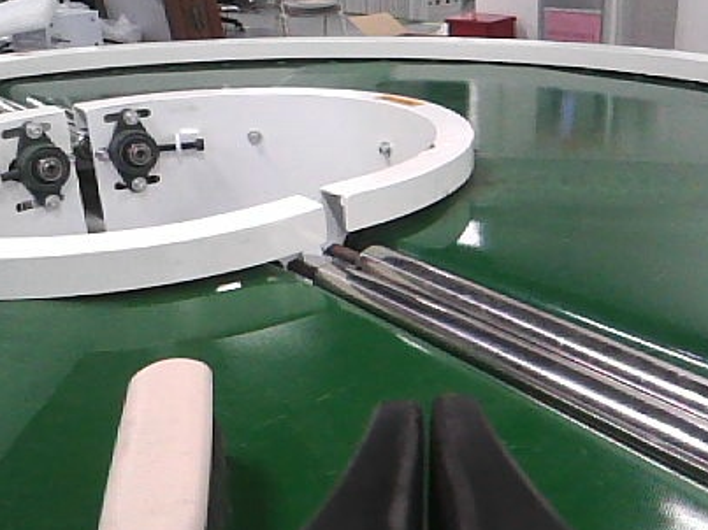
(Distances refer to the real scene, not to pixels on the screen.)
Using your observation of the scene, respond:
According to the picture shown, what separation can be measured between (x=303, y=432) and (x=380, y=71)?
1.173 meters

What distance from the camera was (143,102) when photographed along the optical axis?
3.760 feet

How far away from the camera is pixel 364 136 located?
3.611 feet

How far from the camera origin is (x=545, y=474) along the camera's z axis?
41.1 centimetres

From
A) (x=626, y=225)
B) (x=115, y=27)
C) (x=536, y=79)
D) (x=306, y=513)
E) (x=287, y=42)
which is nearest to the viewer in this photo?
(x=306, y=513)

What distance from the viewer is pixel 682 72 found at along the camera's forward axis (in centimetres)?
132.0

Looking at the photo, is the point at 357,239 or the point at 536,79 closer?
the point at 357,239

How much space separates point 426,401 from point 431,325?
0.324 feet

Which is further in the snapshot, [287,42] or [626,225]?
[287,42]

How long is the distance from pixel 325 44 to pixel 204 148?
637mm

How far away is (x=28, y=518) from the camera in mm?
409

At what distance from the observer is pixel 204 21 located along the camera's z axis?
2126 mm

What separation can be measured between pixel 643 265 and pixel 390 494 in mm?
593

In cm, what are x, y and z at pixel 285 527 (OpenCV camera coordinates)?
(-3.0, 11.6, 39.1)

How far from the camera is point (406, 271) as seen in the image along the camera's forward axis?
659 mm

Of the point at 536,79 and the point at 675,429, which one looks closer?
the point at 675,429

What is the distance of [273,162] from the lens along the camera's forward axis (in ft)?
3.843

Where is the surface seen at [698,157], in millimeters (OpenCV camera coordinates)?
(371, -117, 913)

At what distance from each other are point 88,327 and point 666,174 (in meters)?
0.578

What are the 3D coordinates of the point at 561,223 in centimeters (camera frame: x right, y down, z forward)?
(17.9, -3.6, 74.0)

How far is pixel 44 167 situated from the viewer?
41.56 inches

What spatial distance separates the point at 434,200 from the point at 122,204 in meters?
0.530

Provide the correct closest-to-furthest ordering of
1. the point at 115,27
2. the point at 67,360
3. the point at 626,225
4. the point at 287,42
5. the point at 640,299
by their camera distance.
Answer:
the point at 67,360 → the point at 640,299 → the point at 626,225 → the point at 287,42 → the point at 115,27
